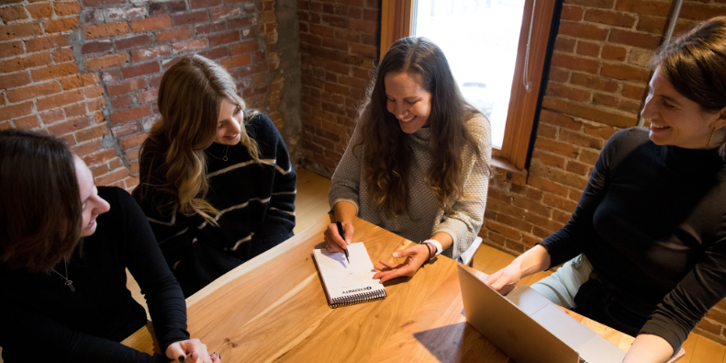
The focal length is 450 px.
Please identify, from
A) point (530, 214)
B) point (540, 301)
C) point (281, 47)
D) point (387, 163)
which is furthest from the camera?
point (281, 47)

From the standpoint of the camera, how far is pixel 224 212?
1.76m

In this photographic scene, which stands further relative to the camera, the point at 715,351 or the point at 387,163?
the point at 715,351

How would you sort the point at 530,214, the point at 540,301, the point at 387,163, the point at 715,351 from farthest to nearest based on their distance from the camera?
the point at 530,214, the point at 715,351, the point at 387,163, the point at 540,301

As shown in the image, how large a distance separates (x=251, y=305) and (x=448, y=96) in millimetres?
948

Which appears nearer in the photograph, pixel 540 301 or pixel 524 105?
pixel 540 301

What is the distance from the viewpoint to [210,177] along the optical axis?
5.54ft

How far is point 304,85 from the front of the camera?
11.2 ft

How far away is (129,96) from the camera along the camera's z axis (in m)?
2.47

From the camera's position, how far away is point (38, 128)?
85.3 inches

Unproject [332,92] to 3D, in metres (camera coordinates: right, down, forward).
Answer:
(-0.22, -0.64, 3.25)

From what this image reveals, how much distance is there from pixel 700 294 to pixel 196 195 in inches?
62.1

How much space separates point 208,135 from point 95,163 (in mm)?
1283

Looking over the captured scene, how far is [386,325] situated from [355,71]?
217cm

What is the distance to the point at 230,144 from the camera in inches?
65.6

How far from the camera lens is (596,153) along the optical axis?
2.21m

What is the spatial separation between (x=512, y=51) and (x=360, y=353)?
6.41 ft

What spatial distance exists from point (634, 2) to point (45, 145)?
7.11 ft

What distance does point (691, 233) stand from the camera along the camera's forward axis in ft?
4.15

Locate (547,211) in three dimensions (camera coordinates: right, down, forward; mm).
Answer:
(1011, 166, 2489)

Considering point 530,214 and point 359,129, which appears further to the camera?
point 530,214

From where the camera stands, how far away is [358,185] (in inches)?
70.6

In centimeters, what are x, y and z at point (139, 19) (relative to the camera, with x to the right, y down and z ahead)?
(-118, -85, 239)
